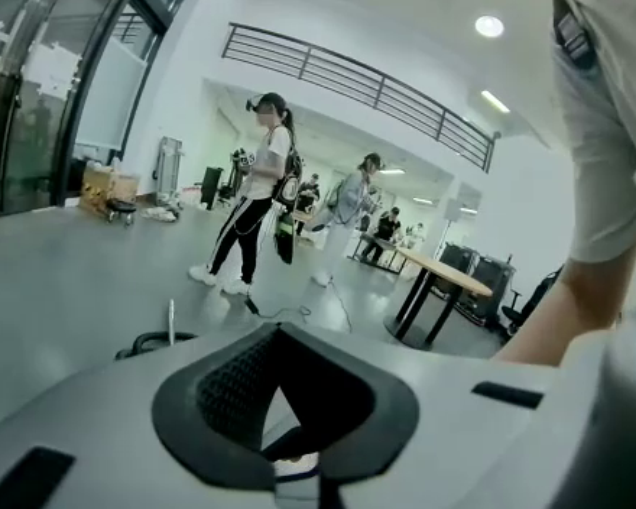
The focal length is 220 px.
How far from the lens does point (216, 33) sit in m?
2.446

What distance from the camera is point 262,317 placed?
1.612 metres

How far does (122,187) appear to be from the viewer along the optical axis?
1.817 m

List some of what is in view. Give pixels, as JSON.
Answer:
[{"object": "hose", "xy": [152, 347]}]

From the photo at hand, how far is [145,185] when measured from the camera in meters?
2.601

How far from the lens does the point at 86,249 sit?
114.6 cm

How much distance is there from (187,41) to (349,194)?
328.8cm

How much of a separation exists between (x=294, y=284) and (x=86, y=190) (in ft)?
8.761

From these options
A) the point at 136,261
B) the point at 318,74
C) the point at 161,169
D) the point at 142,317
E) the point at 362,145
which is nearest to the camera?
the point at 142,317

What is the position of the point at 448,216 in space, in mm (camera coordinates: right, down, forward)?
(2665, -698, 4192)

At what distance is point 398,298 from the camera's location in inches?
131.33

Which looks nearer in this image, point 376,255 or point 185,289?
point 185,289

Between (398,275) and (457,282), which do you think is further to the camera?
(398,275)

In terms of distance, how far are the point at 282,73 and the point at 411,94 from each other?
276.9cm

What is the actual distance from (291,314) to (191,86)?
154.97 inches

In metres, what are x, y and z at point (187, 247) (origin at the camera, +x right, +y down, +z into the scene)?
(-1.373, -0.038, 2.050)

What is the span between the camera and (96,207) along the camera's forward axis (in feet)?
5.370

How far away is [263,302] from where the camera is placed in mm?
1807
